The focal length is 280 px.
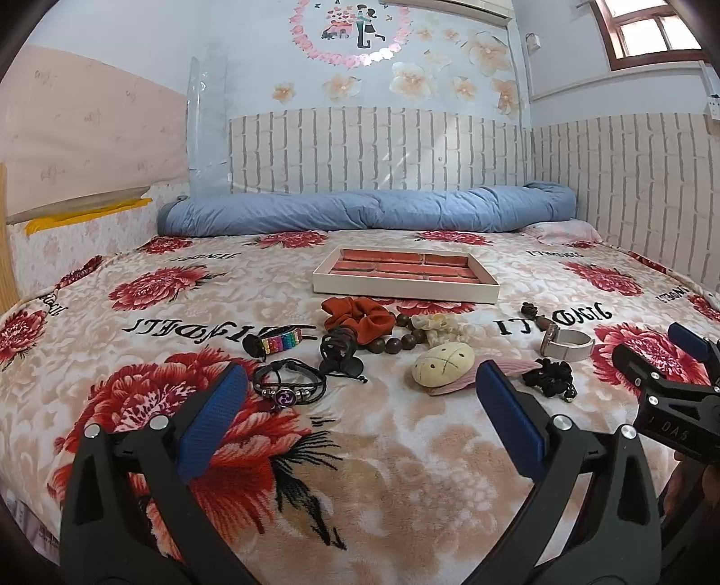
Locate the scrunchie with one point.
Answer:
[360, 317]

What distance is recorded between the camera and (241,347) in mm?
325

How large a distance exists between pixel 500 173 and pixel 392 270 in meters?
1.326

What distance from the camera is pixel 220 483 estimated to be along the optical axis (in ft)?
0.457

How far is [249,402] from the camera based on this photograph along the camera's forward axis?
0.226 meters

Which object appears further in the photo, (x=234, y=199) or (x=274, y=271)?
(x=234, y=199)

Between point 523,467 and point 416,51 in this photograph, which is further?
point 416,51

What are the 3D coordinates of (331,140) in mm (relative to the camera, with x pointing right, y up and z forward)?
(-153, 792, 1361)

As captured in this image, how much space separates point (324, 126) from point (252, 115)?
1.411 ft

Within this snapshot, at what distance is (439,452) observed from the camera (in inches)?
6.88

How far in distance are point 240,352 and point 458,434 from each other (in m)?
0.261

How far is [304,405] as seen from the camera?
238 millimetres

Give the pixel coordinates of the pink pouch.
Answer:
[509,369]

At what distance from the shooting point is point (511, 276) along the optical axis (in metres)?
0.578

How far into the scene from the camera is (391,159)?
1.413 meters

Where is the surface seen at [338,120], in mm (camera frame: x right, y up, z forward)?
(-116, 905, 1321)

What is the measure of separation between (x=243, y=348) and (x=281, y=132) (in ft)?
4.569

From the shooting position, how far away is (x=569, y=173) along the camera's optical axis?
3.593ft
